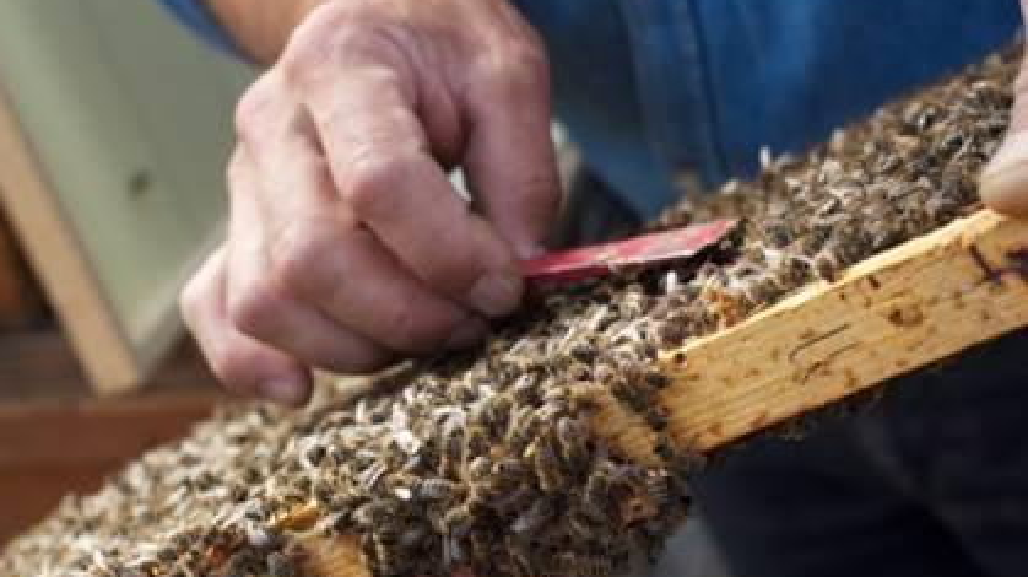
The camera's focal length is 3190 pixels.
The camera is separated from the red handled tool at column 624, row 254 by 0.939 m.
